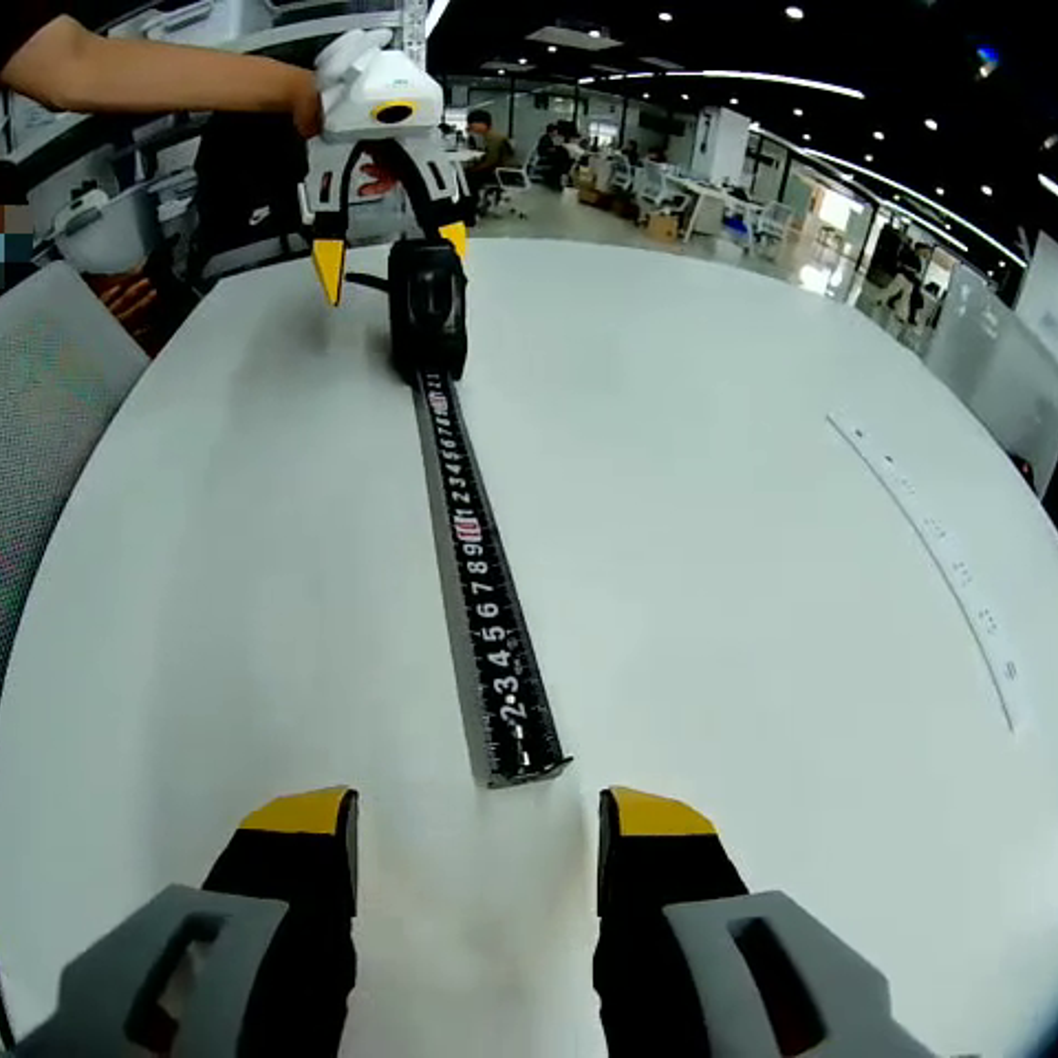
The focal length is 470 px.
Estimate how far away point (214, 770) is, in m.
0.13
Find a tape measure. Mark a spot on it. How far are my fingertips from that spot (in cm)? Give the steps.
Where the fingertips would meet: pixel (493, 777), depth ≈ 12.5 cm
Tape measure: pixel (497, 662), depth ≈ 15.0 cm
Ahead = object depth − fingertip depth = 15.0 − 12.5 = 2.5 cm
Right of the fingertips ≈ 0.2 cm
Down from the fingertips ≈ -3.0 cm
Distance = √(ahead² + right² + down²) = √(2.5² + 0.2² + (-3.0)²) = 3.9 cm
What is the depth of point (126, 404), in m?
0.27
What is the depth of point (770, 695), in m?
0.16
